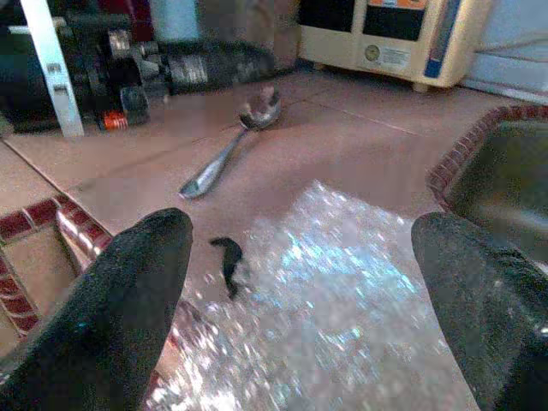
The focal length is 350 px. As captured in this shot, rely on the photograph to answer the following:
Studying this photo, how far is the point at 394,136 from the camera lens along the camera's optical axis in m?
0.338

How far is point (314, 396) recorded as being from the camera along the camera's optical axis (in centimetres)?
11.4

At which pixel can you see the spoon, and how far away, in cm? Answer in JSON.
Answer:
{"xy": [224, 151], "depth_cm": 30.1}

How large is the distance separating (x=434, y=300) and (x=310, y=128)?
0.281 m

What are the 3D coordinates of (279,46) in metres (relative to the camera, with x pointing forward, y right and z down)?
(0.453, 0.008, -0.203)

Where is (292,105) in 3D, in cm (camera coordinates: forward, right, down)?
(39.8, 2.2, -11.0)

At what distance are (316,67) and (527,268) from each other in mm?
497

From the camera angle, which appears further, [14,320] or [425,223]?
[14,320]

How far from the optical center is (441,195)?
258mm

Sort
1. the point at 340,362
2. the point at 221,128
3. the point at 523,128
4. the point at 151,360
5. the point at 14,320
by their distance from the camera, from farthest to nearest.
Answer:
1. the point at 523,128
2. the point at 221,128
3. the point at 14,320
4. the point at 340,362
5. the point at 151,360

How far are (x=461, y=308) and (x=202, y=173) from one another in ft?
0.731

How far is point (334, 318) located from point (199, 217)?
0.129 metres

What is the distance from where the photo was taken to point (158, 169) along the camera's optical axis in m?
0.275

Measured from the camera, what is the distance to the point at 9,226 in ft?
0.722

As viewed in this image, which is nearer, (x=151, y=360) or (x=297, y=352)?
(x=151, y=360)

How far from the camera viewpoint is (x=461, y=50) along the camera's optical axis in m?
0.389

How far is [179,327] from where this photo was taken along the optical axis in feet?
0.522

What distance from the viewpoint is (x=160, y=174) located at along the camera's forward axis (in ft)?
0.885
